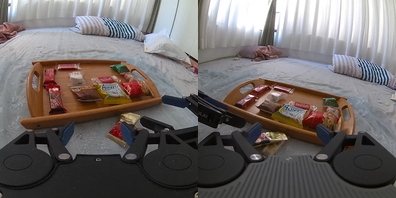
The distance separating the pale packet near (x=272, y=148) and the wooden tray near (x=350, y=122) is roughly 0.199m.
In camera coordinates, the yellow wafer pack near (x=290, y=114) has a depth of 0.272m.
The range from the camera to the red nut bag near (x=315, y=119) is 0.245m.
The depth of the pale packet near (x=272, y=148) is 0.180m.
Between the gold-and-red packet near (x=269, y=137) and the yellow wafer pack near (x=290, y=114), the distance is 0.089m.
